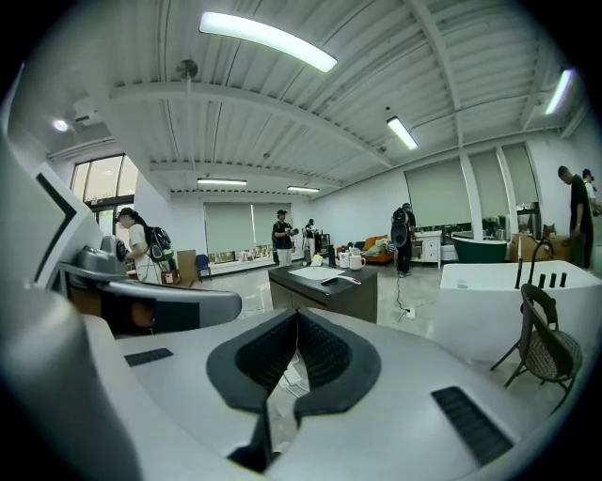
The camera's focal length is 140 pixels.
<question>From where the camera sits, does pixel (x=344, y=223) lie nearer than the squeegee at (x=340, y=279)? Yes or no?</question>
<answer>no</answer>
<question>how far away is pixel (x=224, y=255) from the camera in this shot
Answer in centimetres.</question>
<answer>449.6 centimetres</answer>
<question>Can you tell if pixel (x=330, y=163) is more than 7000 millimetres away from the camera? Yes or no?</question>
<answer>no</answer>
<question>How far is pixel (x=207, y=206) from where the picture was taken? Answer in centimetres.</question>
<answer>422.4 centimetres</answer>
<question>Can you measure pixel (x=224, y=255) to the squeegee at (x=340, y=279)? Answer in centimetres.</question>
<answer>468.0 centimetres</answer>
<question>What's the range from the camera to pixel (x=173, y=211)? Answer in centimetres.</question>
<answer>355.9 centimetres</answer>
